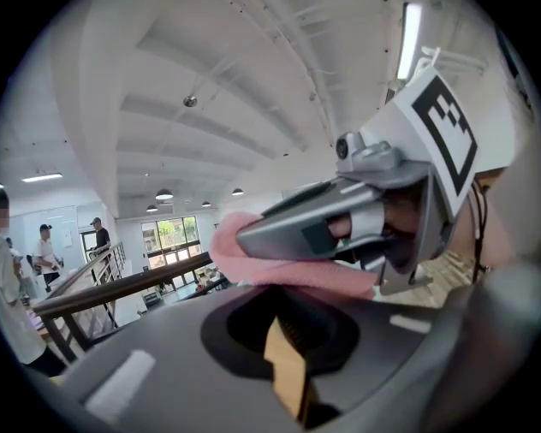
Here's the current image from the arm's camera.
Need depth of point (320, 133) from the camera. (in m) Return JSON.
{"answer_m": 3.98}

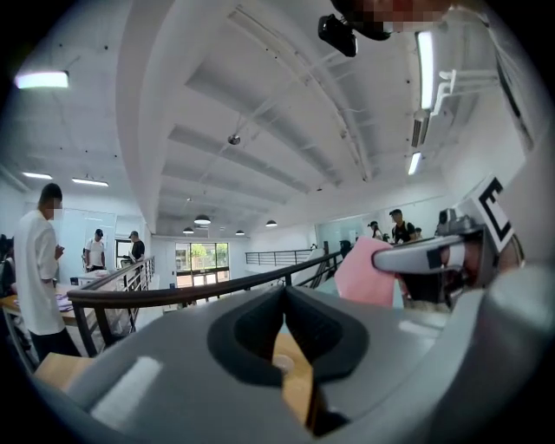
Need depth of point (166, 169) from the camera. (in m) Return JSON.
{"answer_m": 3.20}

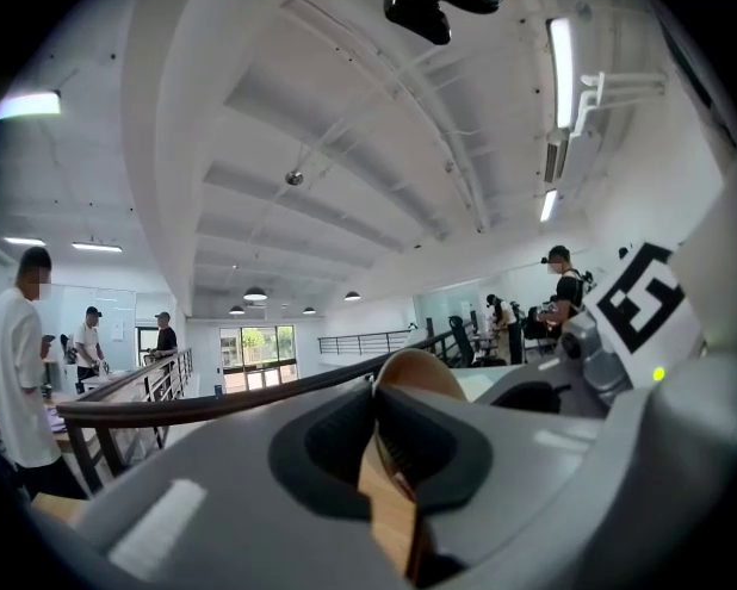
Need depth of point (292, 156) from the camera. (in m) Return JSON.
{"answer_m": 2.26}

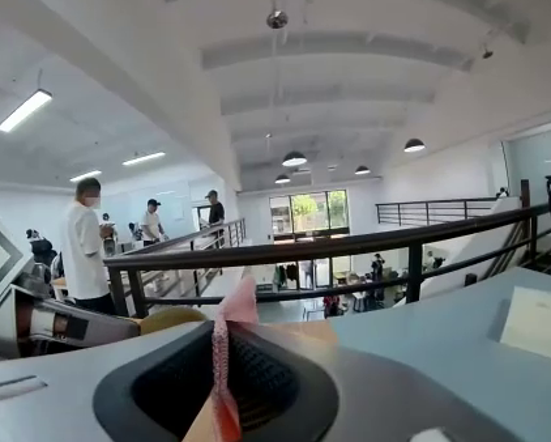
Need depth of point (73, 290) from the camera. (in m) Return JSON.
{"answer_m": 0.85}

